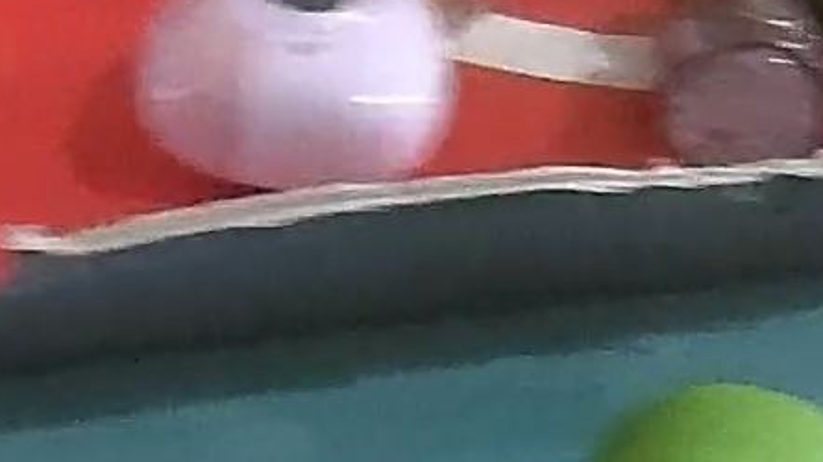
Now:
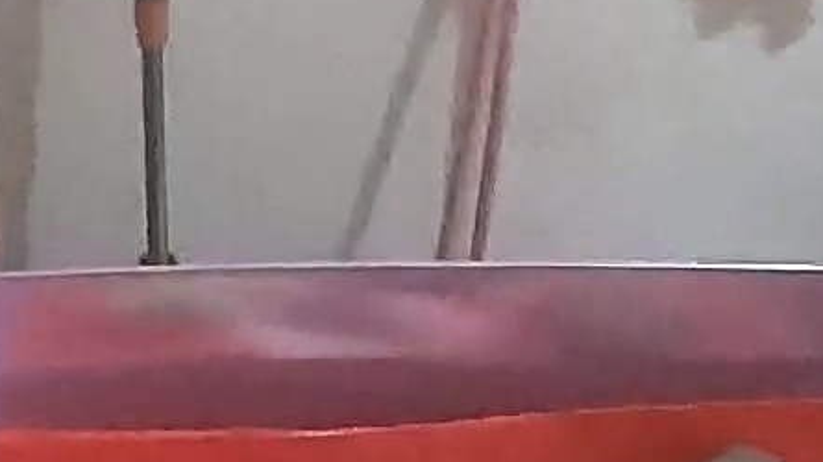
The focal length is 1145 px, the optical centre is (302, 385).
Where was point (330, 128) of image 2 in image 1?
out of view
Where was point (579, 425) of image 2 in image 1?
out of view
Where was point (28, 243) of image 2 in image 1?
out of view
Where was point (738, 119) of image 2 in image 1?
out of view
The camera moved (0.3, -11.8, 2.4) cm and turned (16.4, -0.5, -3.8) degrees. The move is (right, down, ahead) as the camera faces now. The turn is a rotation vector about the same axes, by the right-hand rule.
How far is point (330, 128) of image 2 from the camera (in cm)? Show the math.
In image 1: out of view, so can't triangulate
Estimated depth ≈ 128.4 cm
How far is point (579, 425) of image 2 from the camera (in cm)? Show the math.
In image 1: out of view, so can't triangulate
Estimated depth ≈ 29.1 cm
